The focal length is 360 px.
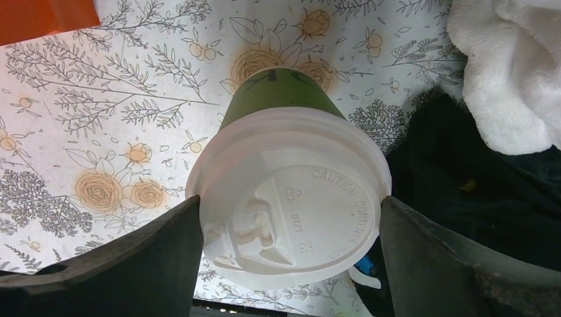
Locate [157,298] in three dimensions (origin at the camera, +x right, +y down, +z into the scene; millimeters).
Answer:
(-33, 38, 97)

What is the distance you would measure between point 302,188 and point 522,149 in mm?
161

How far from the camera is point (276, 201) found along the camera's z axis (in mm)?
139

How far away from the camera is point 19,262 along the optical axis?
0.346m

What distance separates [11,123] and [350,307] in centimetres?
34.8

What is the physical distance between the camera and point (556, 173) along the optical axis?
0.729 ft

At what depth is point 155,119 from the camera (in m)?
0.283

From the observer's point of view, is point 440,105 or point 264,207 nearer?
point 264,207

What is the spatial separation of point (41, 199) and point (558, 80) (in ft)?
1.229

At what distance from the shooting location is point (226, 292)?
0.359 meters

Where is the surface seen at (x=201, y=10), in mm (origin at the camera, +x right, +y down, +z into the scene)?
(-55, -103, 248)

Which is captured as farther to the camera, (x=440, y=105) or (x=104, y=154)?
(x=104, y=154)

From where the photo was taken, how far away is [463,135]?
0.243 metres

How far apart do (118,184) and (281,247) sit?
21.2 centimetres

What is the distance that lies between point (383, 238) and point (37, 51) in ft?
0.893

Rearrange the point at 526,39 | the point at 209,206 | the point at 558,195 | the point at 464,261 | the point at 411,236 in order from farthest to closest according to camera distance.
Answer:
the point at 558,195 → the point at 526,39 → the point at 209,206 → the point at 411,236 → the point at 464,261

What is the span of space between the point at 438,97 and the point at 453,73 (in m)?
0.026

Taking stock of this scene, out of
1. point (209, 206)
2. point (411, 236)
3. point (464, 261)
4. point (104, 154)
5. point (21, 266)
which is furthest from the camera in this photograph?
point (21, 266)

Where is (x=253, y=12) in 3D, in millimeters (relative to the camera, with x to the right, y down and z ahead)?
(-18, -102, 248)

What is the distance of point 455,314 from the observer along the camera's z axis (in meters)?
0.076

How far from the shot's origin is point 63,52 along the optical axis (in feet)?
0.859

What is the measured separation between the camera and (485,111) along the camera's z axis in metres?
0.203

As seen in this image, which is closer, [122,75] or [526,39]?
[526,39]
